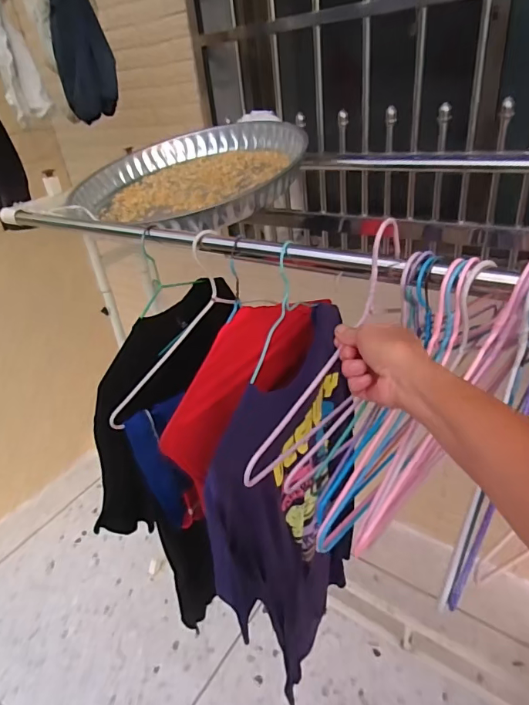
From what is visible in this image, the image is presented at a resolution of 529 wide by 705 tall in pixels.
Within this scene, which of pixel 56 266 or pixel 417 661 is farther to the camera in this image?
pixel 56 266

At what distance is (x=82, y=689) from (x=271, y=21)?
1853 millimetres

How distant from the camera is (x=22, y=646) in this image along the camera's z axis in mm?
1443

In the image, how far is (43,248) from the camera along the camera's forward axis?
177.4cm

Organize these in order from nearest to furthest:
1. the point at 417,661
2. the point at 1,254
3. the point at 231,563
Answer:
1. the point at 231,563
2. the point at 417,661
3. the point at 1,254

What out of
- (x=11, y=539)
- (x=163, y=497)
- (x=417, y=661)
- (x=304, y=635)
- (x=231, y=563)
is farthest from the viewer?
(x=11, y=539)

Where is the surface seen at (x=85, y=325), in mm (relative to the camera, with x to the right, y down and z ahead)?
(-795, -120, 1980)

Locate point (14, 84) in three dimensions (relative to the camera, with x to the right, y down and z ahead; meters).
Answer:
(-0.481, -0.516, 0.839)

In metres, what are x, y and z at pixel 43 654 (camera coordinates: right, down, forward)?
(-0.691, 0.940, 1.426)

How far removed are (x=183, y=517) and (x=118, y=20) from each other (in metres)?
1.297

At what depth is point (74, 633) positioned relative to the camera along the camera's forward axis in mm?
1477

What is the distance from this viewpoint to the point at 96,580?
160.5cm

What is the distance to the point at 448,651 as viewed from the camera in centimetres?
128.8

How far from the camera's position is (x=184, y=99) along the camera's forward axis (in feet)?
4.317

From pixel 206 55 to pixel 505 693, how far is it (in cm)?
187.2

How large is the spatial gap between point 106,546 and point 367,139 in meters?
1.603

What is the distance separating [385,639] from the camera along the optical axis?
134.9cm

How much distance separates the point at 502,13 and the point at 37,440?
206.0 cm

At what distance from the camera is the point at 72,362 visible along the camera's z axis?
6.421 ft

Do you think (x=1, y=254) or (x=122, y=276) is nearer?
(x=122, y=276)

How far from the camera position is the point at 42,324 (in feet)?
5.964

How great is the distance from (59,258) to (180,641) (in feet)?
4.810

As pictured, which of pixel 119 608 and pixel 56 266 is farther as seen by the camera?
pixel 56 266
